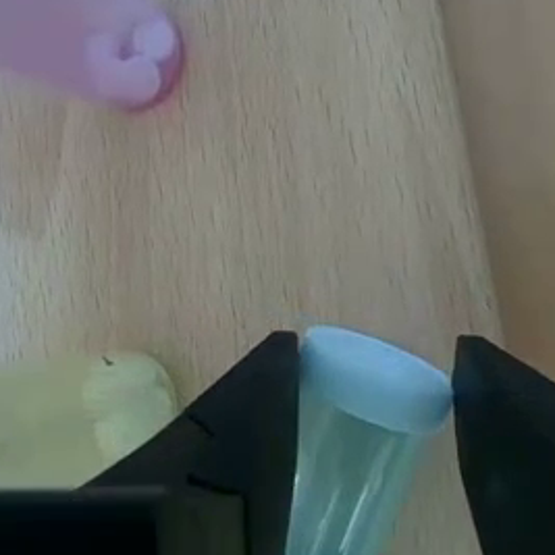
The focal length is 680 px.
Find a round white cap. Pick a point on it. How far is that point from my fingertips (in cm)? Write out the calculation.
Where the fingertips would meet: pixel (384, 369), depth: about 11.0 cm
Round white cap: pixel (379, 381), depth: about 11.2 cm
Forward = object depth - fingertip depth = 11.2 - 11.0 = 0.2 cm
Right of the fingertips: about -0.1 cm
Down from the fingertips: about 0.3 cm
Distance = sqrt(forward^2 + right^2 + down^2) = sqrt(0.2^2 + (-0.1)^2 + 0.3^2) = 0.4 cm
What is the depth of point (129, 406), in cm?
12.1
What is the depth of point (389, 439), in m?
0.118
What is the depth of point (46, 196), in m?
0.147
